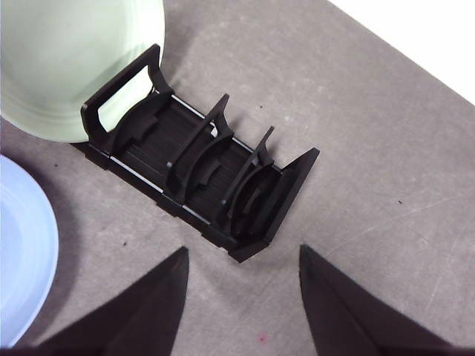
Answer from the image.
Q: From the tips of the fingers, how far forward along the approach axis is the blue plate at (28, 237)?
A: 5.5 inches
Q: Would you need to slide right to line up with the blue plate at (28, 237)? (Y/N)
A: N
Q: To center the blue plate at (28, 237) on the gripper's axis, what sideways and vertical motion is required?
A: 7.1 inches left, then 3.0 inches down
